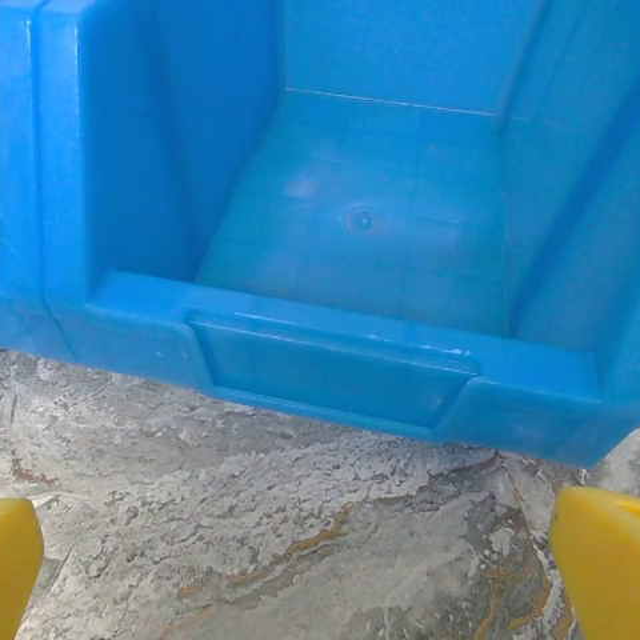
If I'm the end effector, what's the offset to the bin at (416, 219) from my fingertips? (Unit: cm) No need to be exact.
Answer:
6 cm to the right, 1 cm up, 17 cm forward.
